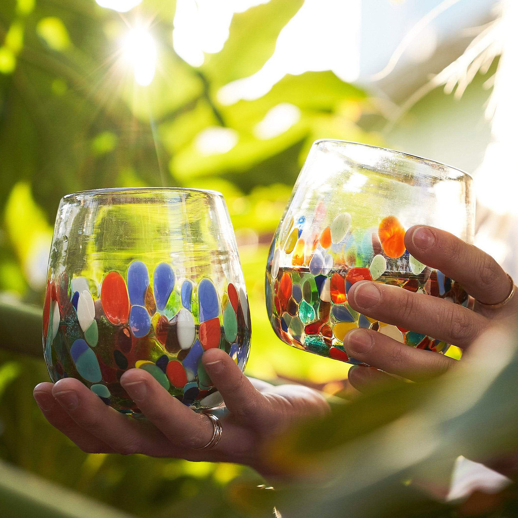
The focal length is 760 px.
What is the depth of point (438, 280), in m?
0.368
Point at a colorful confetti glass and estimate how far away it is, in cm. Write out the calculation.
Position in the image: (360, 243)
Edges: (282, 339), (425, 160)
Apparent span = √((425 - 282)² + (339 - 160)²) = 229 px
Actual span ≈ 10.9 cm
Depth = focal length × actual span / apparent span = 760 × 10.9 / 229 = 36.2 cm
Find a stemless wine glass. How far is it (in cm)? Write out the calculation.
Position in the image: (144, 292)
Edges: (138, 413), (145, 190)
Apparent span = √((145 - 138)² + (413 - 190)²) = 223 px
Actual span ≈ 9.7 cm
Depth = focal length × actual span / apparent span = 760 × 9.7 / 223 = 33.1 cm
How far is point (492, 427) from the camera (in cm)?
17.1
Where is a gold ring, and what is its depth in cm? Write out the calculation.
Position in the image: (214, 434)
Edges: (209, 449), (217, 417)
Apparent span = √((217 - 209)² + (449 - 417)²) = 33 px
Actual span ≈ 1.6 cm
Depth = focal length × actual span / apparent span = 760 × 1.6 / 33 = 36.8 cm
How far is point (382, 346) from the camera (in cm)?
35.0
